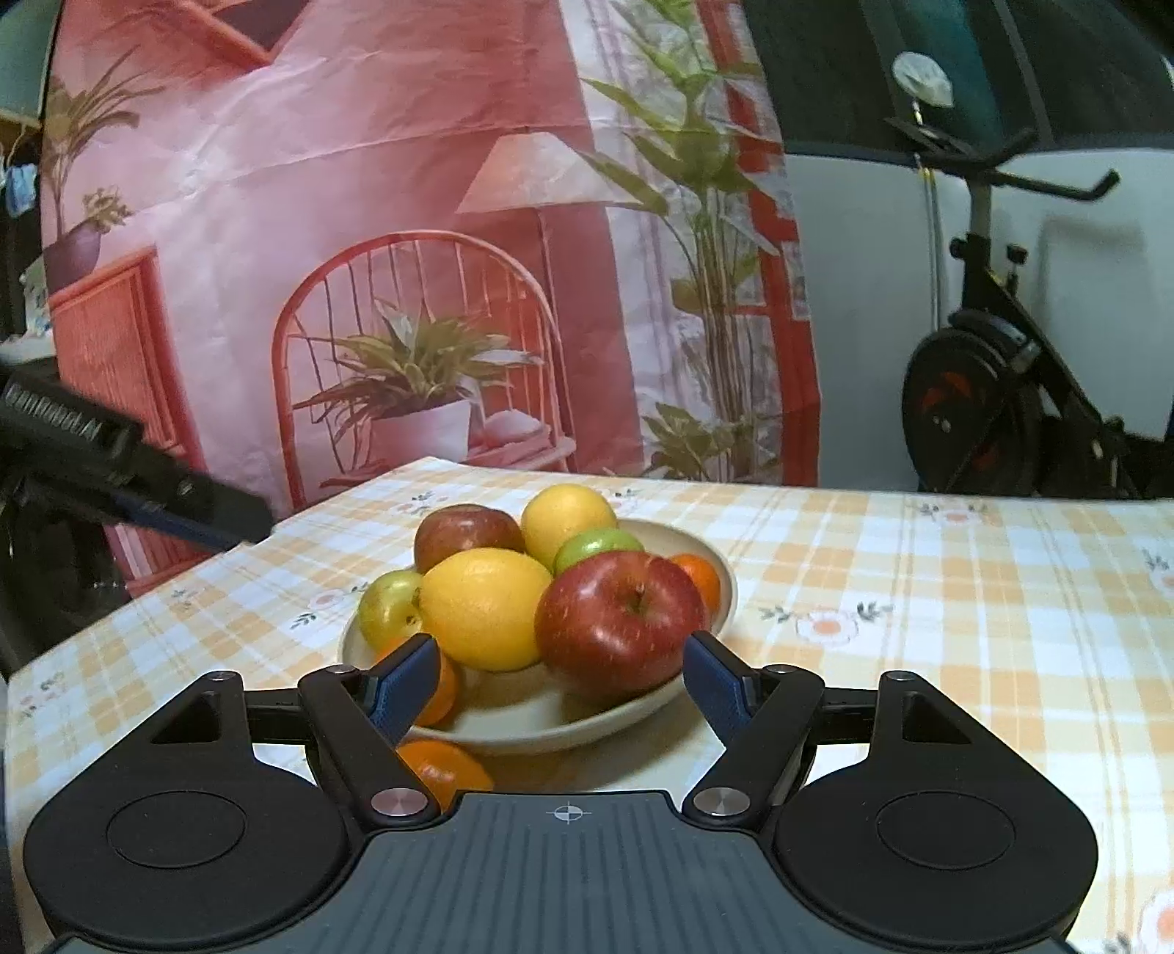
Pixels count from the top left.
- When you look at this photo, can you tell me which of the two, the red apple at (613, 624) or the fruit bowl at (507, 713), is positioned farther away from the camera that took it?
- the fruit bowl
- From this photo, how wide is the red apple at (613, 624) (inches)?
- 2.6 inches
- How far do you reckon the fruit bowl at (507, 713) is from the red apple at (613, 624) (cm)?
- 7.1 centimetres
